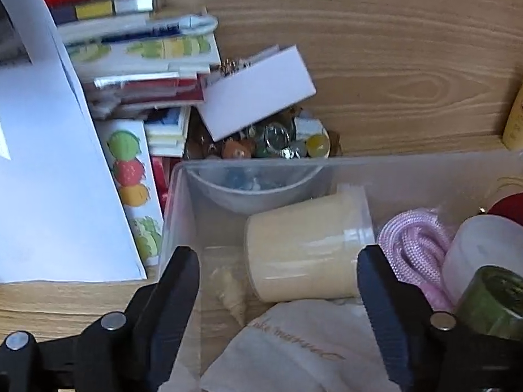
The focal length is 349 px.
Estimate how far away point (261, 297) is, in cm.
17.7
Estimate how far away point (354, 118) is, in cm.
32.6
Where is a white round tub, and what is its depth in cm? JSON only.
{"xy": [494, 253], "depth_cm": 17.1}
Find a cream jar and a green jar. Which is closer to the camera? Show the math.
Cream jar: pixel (308, 253), depth ≈ 16.9 cm
Green jar: pixel (503, 304), depth ≈ 10.6 cm
Comparison: 10.6 < 16.9
Closer to the camera: green jar
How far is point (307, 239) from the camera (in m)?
0.171
